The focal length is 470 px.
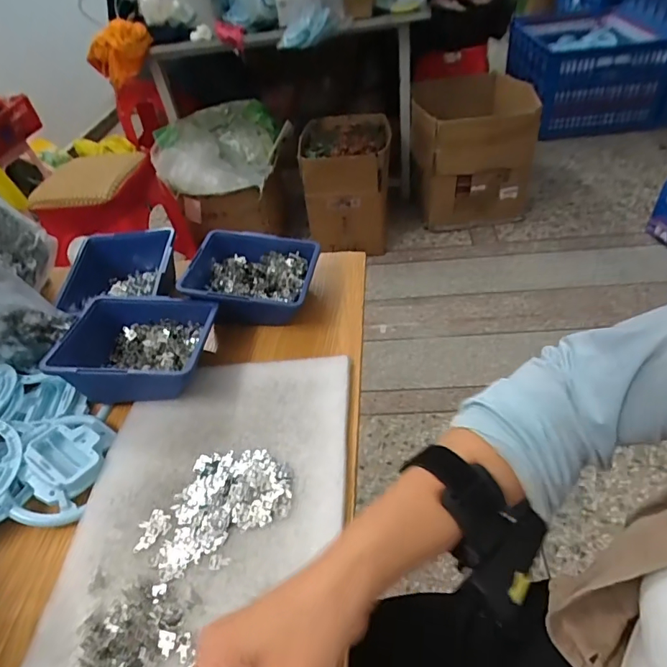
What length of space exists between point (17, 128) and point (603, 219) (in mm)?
2227

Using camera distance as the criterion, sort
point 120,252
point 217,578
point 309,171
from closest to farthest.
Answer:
point 217,578
point 120,252
point 309,171

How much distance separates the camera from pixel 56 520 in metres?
0.380

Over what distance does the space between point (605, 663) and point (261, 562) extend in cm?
22.8

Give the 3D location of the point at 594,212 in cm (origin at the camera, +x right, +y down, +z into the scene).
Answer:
(98.9, -46.0, 179.4)

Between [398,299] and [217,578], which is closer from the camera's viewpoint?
[217,578]

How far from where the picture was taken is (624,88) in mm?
2159

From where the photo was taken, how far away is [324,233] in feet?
5.497

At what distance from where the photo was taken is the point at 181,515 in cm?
37.5

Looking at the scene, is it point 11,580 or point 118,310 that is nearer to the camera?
point 11,580

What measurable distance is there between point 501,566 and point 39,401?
43.9cm

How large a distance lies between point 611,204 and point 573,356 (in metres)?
1.850

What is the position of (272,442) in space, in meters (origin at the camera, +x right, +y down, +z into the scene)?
(-0.054, 0.096, 0.416)

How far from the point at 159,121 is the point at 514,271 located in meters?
1.660

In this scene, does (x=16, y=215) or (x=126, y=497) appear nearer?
(x=126, y=497)

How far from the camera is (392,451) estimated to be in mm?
1200

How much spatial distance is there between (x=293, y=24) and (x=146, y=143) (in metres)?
1.083

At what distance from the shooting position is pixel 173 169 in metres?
1.569

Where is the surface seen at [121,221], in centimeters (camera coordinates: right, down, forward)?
(-60.6, -32.0, 135.2)

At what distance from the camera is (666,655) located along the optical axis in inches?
7.95

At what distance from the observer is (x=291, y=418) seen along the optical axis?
17.12 inches

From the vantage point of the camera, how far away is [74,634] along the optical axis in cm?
32.4

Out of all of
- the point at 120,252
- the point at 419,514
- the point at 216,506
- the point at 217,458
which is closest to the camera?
the point at 419,514
